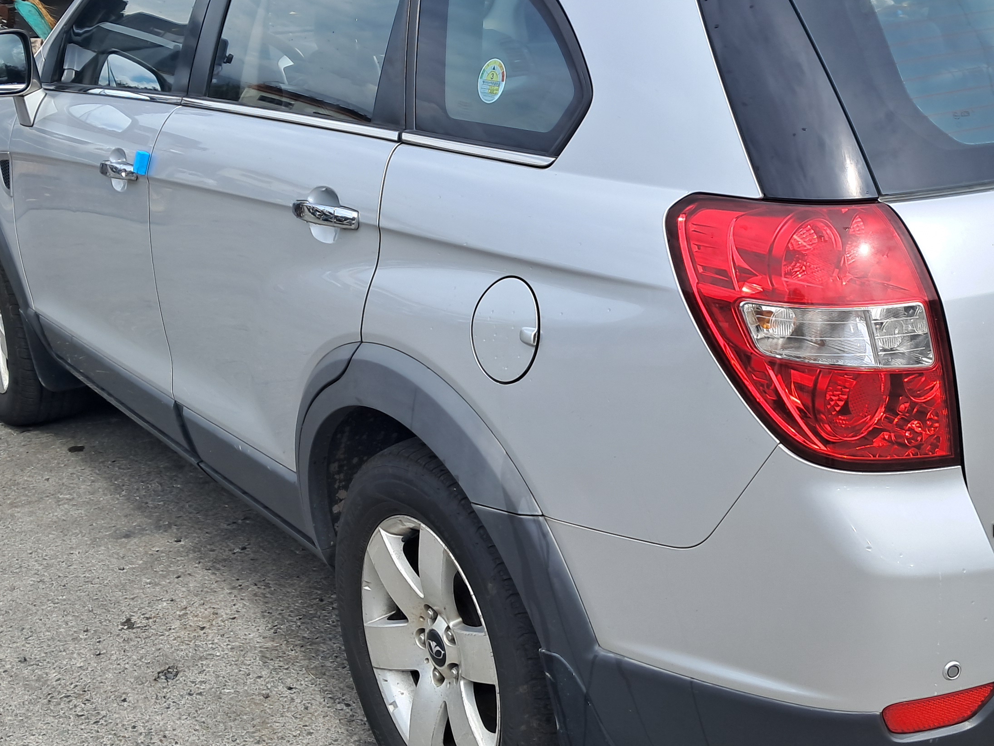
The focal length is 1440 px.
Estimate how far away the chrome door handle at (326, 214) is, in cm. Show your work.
Opposite edges: (292, 207), (360, 222)
True size: about 11.1 cm
Size in pixels = sqrt((360 - 292)^2 + (222 - 207)^2) = 70 px
Distance = focal length * true size / size in pixels = 1440 * 11.1 / 70 = 228.3 cm
